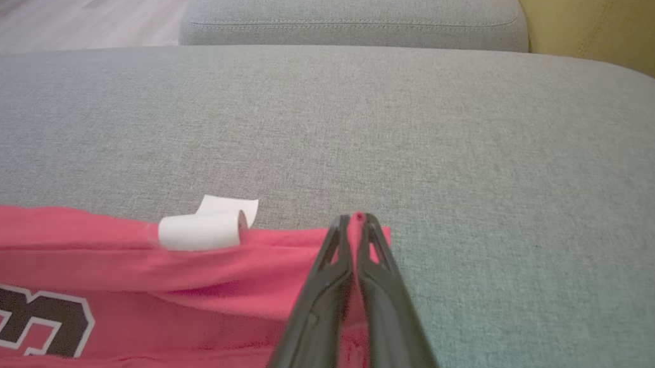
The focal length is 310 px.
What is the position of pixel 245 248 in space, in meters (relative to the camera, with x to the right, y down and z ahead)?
(-0.028, 0.022, 0.108)

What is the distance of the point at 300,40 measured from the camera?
0.467 m

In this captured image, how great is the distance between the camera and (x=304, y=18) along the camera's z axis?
46.1cm

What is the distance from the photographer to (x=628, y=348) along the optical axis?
130mm

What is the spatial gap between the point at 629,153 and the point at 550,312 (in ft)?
0.504

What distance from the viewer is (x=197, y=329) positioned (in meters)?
0.144

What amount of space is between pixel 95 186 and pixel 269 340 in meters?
0.160

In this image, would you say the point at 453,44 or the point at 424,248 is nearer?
the point at 424,248

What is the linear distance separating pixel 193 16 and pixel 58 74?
23.7 cm

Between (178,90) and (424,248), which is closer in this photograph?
(424,248)

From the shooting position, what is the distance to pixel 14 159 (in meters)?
0.236

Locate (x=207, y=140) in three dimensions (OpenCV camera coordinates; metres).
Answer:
(-0.085, -0.031, 0.230)

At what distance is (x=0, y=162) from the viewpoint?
0.771 ft

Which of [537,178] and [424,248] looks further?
[537,178]

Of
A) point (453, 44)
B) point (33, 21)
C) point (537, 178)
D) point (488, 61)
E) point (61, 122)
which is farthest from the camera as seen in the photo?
point (33, 21)

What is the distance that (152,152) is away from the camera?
0.226m

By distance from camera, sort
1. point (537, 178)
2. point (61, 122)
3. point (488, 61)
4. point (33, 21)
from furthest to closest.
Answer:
point (33, 21) > point (488, 61) > point (61, 122) > point (537, 178)

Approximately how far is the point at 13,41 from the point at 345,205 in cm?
183.5

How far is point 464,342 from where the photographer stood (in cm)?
13.8

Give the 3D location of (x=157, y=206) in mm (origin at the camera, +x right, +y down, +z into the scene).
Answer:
(-102, 14, 195)

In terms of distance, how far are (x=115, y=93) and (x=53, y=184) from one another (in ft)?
0.341

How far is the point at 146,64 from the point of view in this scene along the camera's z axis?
1.045 ft

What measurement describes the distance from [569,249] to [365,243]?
5.79 inches
